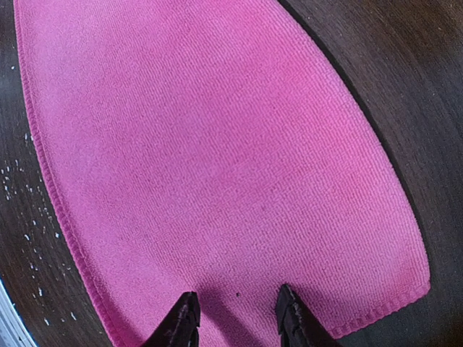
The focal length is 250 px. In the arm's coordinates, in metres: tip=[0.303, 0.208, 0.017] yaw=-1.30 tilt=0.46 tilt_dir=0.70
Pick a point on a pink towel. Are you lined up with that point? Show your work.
Pink towel: at (215, 166)
Spot straight below the gripper: (242, 295)
Gap right in the image: about -0.009 m
Gap up in the image: about 0.057 m
Image right, in the arm's axes = (cos(yaw), sin(yaw)) = (cos(-1.30), sin(-1.30)) = (0.267, -0.964)
Image up, in the arm's axes = (-sin(yaw), cos(yaw)) = (0.964, 0.267)
Move = gap right * image right + gap up * image up = -0.009 * (0.267, -0.964) + 0.057 * (0.964, 0.267) = (0.053, 0.024) m
Target = tip + move = (0.303, 0.208) + (0.053, 0.024) = (0.356, 0.232) m
Distance to move = sqrt(0.053^2 + 0.024^2) = 0.058 m
Lined up (within 0.02 m)? 0.058 >= 0.02, so no
